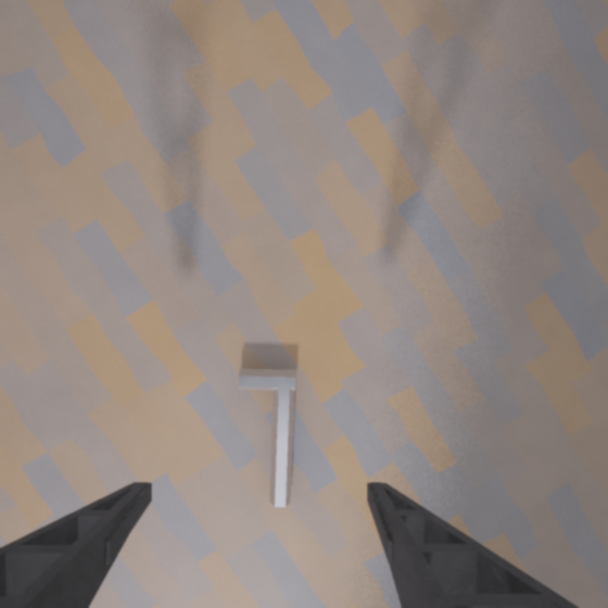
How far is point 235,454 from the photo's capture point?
0.591 ft

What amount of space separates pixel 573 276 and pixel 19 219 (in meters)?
0.220

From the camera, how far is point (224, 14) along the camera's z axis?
0.169 metres

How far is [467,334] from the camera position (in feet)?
0.598

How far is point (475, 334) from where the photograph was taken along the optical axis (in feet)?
0.599

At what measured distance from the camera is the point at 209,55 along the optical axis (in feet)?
0.556

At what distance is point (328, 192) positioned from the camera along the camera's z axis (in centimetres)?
17.5

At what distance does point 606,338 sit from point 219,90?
185 mm

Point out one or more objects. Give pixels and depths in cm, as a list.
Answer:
- hex key [280, 426]: 17.3 cm

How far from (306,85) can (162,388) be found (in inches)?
5.14

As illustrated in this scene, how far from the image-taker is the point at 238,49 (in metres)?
0.170

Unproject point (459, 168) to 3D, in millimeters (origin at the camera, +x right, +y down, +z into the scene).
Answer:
(62, -54, 178)

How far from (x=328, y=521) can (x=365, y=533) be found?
0.016 metres

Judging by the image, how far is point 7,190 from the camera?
0.169 metres

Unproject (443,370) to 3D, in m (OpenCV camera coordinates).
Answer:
(0.057, 0.027, 0.183)
